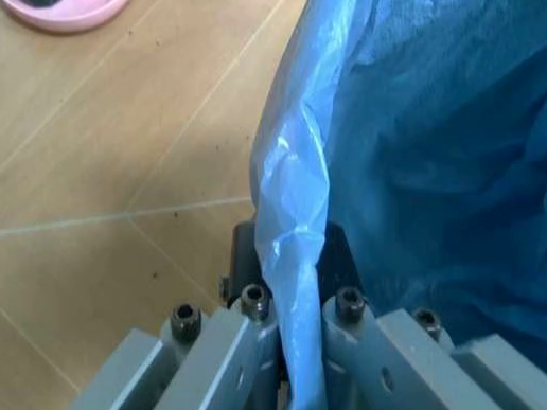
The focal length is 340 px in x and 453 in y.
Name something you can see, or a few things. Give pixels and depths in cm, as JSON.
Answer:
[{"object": "crinkled light-blue bag", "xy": [447, 117], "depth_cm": 20.8}]

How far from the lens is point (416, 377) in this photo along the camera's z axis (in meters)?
0.069

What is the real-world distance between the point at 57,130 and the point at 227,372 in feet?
1.504

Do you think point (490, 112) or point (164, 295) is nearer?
point (490, 112)

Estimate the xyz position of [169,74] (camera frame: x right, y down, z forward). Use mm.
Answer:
(-153, -143, 499)

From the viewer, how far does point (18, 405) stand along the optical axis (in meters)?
0.333

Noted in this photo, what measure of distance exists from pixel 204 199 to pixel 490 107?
33.5 cm

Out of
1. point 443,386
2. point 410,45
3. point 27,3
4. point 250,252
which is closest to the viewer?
point 443,386

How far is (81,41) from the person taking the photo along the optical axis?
47.7 centimetres

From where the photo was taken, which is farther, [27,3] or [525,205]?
[27,3]

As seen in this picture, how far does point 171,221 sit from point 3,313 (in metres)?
0.196

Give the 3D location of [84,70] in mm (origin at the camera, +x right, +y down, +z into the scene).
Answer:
(-263, -141, 465)

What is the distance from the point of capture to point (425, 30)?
0.173 m

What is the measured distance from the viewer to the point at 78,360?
0.361 m

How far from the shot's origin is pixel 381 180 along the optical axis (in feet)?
0.799

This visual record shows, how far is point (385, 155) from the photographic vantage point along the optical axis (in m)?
0.233

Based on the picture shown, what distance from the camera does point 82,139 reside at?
17.11 inches

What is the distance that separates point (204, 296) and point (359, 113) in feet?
0.924
